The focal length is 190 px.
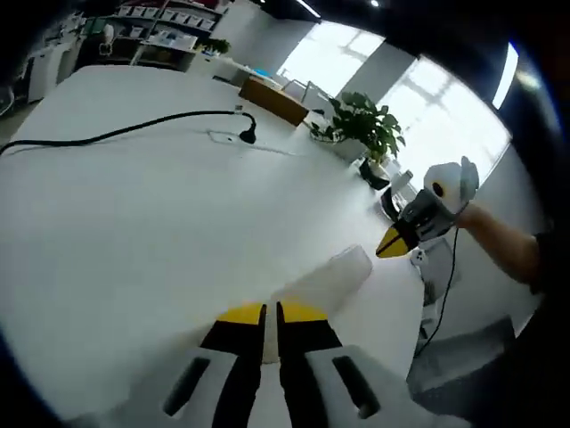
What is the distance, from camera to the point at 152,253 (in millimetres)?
142

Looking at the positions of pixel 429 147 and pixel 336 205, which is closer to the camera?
pixel 336 205

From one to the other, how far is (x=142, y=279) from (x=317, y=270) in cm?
20.3

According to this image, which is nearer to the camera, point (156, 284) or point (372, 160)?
point (156, 284)

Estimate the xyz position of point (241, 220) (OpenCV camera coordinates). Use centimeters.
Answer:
(-4.6, 0.6, 23.4)

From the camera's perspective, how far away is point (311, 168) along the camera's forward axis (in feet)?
1.62

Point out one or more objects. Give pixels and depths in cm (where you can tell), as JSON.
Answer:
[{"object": "white counter", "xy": [134, 223], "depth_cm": 14.5}, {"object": "potted plant", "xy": [365, 126], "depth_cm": 72.4}, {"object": "black cable", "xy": [134, 127]}]

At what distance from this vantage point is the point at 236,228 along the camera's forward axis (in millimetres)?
219

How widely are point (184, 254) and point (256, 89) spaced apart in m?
0.73

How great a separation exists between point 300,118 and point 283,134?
0.24 metres

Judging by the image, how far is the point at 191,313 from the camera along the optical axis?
13.0cm

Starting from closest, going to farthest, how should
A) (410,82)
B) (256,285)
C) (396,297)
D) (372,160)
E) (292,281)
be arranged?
(256,285), (292,281), (396,297), (372,160), (410,82)

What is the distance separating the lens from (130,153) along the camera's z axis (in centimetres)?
18.7

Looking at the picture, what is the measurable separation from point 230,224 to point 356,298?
0.710 ft

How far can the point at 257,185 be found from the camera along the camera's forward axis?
11.96 inches

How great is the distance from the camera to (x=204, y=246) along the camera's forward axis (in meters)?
0.18

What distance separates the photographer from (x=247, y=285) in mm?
178

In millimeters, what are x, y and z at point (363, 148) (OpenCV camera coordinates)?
(412, -325, 797)
